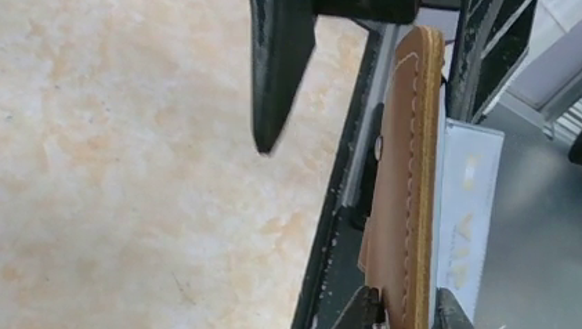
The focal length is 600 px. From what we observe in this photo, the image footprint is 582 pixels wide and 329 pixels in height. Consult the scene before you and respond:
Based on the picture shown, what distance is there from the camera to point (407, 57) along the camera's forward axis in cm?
13.2

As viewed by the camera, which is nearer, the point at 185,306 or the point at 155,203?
the point at 185,306

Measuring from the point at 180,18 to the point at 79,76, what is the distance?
0.15 m

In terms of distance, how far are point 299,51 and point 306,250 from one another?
1.234 feet

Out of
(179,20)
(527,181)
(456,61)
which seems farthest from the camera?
(527,181)

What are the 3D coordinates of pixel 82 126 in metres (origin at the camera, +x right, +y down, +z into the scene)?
(-0.173, -0.030, 0.554)

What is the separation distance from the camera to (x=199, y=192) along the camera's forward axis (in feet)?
1.84

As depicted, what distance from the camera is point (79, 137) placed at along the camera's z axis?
54.7cm

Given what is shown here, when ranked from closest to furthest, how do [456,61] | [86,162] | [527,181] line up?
[456,61], [86,162], [527,181]

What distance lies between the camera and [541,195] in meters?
0.78

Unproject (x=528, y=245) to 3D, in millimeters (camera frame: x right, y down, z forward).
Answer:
(298, 100, 708)

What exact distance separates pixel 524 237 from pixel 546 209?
0.08 metres

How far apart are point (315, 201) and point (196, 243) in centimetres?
13.8

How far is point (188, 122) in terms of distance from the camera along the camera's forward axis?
1.992 ft

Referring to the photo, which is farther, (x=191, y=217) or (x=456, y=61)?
(x=191, y=217)

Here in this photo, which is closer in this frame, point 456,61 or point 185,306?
point 456,61

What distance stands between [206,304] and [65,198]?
0.14m

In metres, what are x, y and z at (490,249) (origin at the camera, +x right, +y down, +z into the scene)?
(0.234, 0.099, 0.672)

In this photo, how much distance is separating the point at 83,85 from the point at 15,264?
188 mm

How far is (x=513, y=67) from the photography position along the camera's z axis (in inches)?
8.41

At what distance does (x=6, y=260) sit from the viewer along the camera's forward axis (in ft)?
1.51

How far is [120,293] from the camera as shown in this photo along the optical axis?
47.6 cm

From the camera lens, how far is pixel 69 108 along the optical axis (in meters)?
0.56
